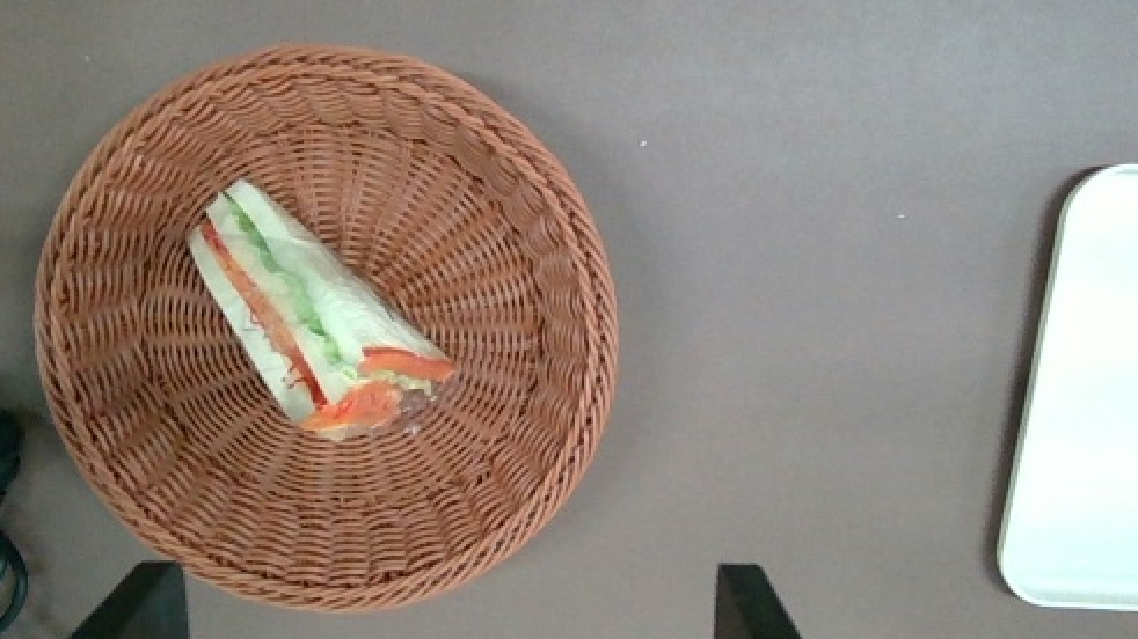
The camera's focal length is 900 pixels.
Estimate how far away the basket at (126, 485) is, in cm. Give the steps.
True size ≈ 29.1 cm
Edges: (35, 328), (617, 328)
Apparent size = 617 − 35 = 582 px
Distance = focal length × true size ÷ apparent size = 900 × 29.1 ÷ 582 = 45.0 cm
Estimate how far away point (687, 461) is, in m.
0.526
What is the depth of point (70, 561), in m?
0.528
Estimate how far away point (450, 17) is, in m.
0.476
